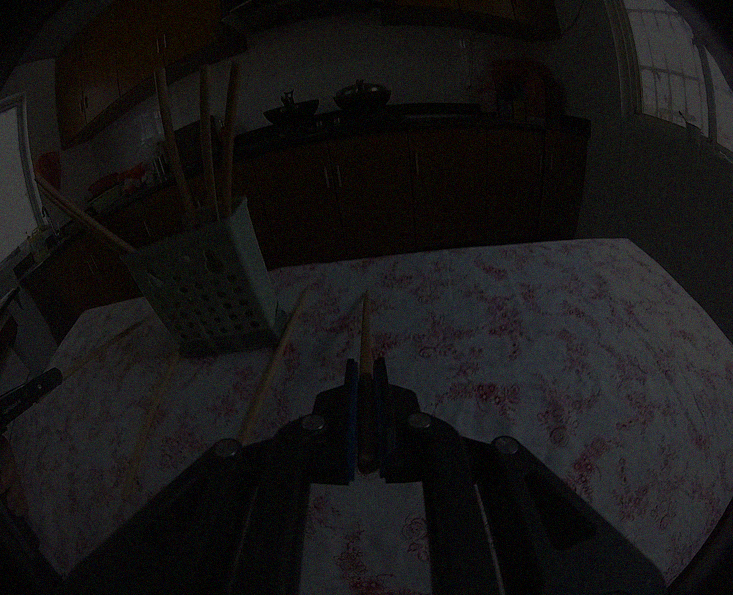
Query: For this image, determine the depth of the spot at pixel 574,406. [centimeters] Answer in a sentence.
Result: It's 17.2 centimeters away.
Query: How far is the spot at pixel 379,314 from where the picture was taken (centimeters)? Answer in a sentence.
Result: Its depth is about 29.8 centimeters.
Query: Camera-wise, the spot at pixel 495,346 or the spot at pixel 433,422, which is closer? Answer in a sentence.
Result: I'd say the spot at pixel 433,422.
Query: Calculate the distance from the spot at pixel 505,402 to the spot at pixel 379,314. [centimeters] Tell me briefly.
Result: approx 15.7 centimeters
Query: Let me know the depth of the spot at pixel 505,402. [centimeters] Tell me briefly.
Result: About 19.3 centimeters from the camera.
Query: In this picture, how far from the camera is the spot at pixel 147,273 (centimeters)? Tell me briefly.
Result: Depth: 20.0 centimeters.
